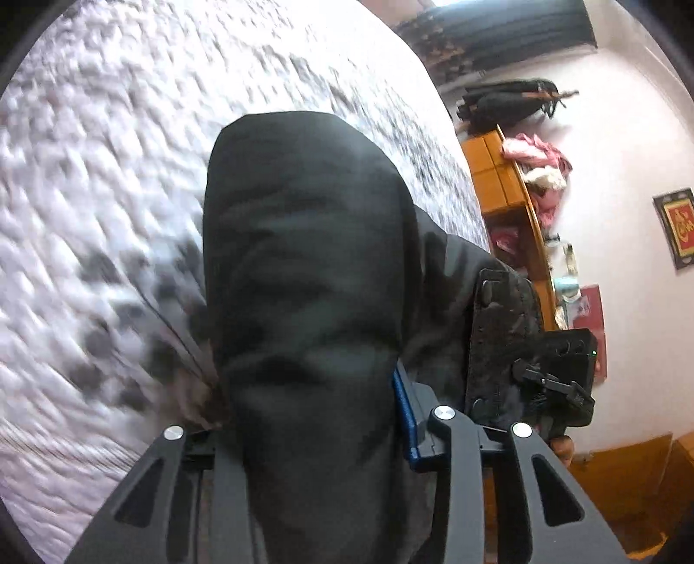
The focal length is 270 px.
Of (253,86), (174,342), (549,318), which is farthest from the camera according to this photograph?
(549,318)

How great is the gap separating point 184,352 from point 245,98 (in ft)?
0.679

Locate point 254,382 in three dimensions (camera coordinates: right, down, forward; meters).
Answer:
(-0.028, 0.026, 0.074)

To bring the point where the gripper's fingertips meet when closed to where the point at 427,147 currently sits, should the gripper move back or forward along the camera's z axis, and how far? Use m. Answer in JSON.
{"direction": "forward", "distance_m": 0.356}

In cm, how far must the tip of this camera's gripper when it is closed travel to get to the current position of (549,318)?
192.9

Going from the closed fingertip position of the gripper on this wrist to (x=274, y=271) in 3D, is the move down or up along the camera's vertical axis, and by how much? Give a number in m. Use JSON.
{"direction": "up", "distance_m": 0.042}

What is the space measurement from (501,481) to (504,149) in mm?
2503

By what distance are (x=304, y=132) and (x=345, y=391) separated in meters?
0.096

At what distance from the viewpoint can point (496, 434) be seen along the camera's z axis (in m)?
0.073

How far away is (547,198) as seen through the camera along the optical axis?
167.6 centimetres

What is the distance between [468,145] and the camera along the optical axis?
6.751 feet

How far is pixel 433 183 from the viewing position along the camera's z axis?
45.9 cm

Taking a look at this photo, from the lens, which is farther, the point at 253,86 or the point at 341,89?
the point at 341,89

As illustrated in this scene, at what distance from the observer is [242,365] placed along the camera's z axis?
0.076 metres

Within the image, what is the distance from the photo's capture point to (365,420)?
0.079 m

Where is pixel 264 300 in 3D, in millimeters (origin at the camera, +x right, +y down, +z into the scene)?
(-25, 1, 80)

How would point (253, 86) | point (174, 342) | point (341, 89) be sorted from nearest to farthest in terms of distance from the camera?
point (174, 342) → point (253, 86) → point (341, 89)

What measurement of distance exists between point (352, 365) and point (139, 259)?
0.124m

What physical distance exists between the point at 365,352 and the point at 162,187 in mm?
148

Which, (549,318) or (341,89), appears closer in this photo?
(341,89)

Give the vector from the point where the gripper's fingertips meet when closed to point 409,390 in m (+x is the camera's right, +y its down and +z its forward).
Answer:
(0.024, 0.001, -0.037)

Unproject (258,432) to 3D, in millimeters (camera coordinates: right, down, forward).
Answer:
(-26, 41, 69)

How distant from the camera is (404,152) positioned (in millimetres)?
384

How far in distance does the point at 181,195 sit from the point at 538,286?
2046 millimetres

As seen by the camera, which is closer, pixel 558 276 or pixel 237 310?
pixel 237 310

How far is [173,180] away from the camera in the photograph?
0.128 m

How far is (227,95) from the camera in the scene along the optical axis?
15.8 centimetres
